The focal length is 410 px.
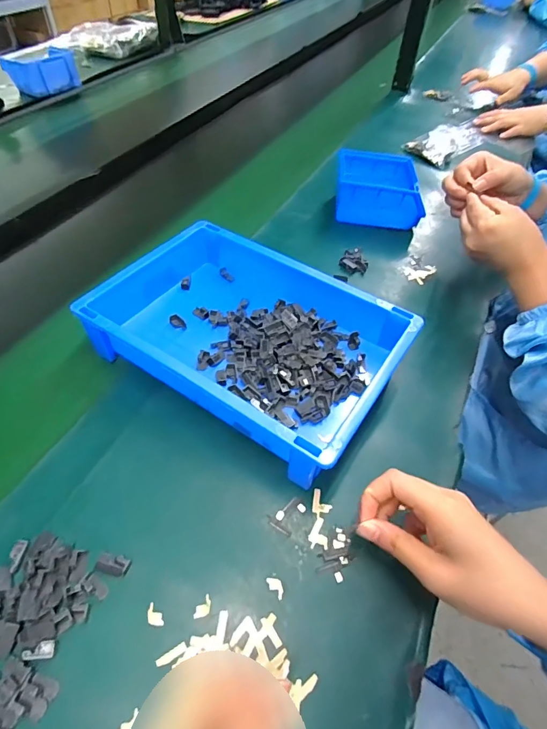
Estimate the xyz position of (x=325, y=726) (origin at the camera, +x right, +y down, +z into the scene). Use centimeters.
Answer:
(3.5, 24.4, 28.0)

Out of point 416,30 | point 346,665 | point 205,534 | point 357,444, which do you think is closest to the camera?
point 346,665

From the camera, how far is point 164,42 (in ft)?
3.888

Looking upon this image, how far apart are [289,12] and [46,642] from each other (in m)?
2.431

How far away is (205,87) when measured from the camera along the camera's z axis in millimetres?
1328

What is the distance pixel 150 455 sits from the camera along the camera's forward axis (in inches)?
15.16

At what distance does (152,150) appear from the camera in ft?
2.713

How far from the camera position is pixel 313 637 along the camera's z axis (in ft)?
1.026

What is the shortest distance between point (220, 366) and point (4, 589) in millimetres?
257

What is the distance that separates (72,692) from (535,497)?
2.116ft

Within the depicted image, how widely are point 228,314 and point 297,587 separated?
294 mm

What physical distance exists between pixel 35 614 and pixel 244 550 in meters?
0.157

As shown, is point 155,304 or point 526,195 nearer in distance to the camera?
point 155,304

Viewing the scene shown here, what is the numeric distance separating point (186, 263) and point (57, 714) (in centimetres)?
44.1

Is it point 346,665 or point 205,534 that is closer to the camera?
point 346,665

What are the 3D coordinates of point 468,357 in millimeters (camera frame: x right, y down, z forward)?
(236, -9, 502)

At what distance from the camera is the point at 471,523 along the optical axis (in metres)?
0.285

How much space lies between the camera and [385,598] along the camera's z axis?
329mm

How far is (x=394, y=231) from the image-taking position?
651 mm

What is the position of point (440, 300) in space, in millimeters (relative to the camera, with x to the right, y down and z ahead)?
(227, -87, 564)

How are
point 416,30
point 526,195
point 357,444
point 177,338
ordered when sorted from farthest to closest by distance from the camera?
point 416,30 > point 526,195 > point 177,338 > point 357,444

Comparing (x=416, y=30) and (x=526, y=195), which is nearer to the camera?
(x=526, y=195)

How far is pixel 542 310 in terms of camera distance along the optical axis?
45.7 centimetres
